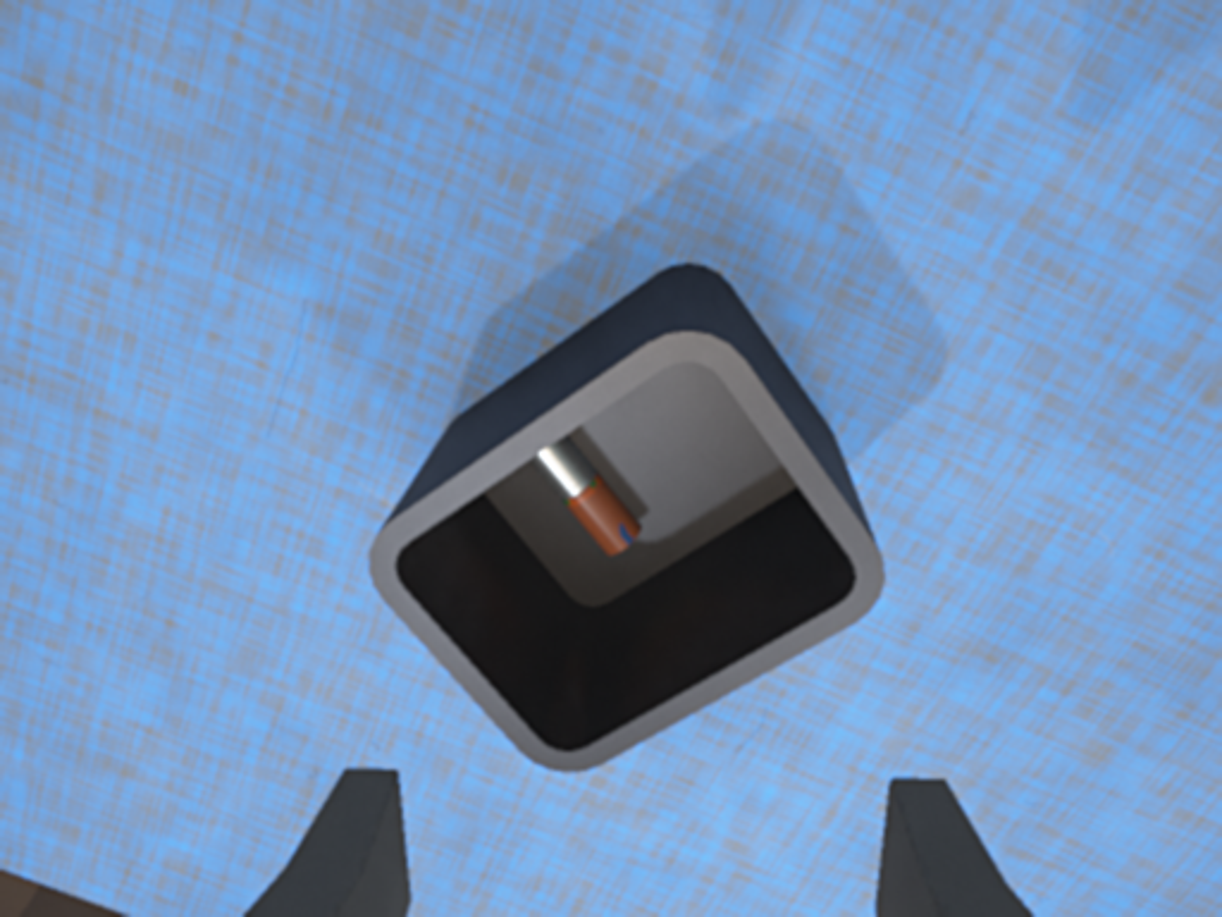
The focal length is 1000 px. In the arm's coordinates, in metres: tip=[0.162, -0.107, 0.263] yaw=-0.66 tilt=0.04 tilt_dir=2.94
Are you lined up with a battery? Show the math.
Battery: at (588, 495)
Where the gripper would land: (667, 407)
Offset right in the picture ≈ -0.024 m
Offset up in the picture ≈ -0.025 m
Picture right, in the arm's axes = (cos(yaw), sin(yaw)) = (cos(-0.66), sin(-0.66)) = (0.790, -0.613)
Picture up, in the arm's axes = (-sin(yaw), cos(yaw)) = (0.613, 0.790)
Move = offset right · picture right + offset up · picture up = -0.024 · (0.790, -0.613) + (-0.025) · (0.613, 0.790) = (-0.034, -0.005) m
Goal = tip + move = (0.162, -0.107) + (-0.034, -0.005) = (0.128, -0.112) m
Distance to move = √((-0.034)² + (-0.005)²) = 0.034 m
Lined up (within 0.02 m)? 0.034 ≥ 0.02, so no
